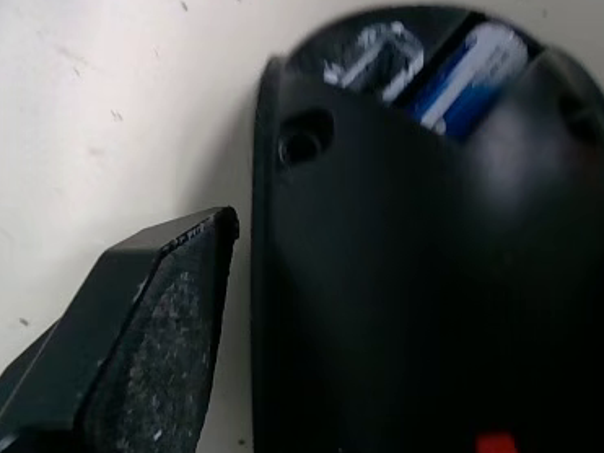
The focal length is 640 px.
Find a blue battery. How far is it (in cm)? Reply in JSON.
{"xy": [461, 92], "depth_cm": 10.6}
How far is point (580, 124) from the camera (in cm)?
10.4
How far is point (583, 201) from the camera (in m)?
0.096
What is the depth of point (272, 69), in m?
0.120
